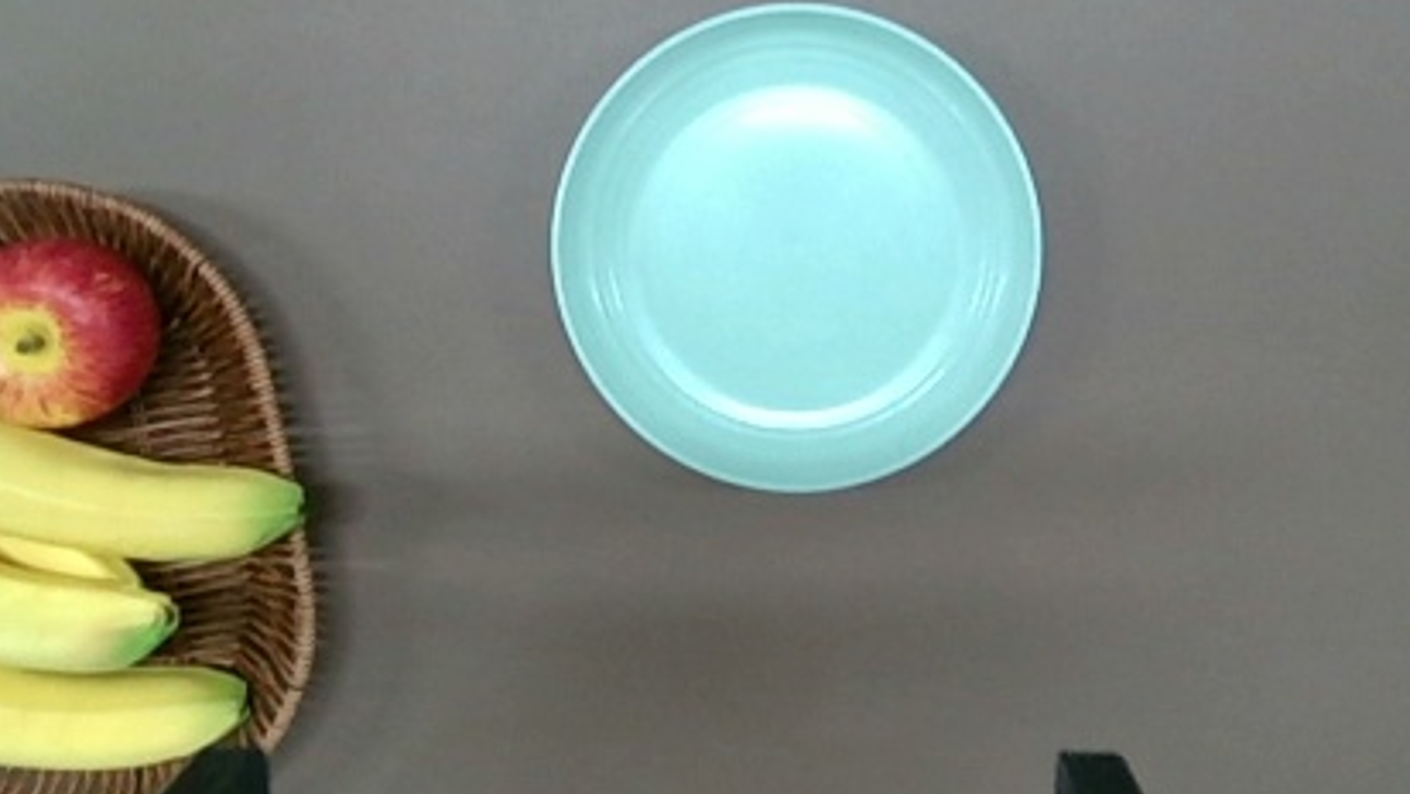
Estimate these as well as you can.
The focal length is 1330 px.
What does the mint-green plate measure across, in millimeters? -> 197 millimetres
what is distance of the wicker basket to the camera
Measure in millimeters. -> 548 millimetres
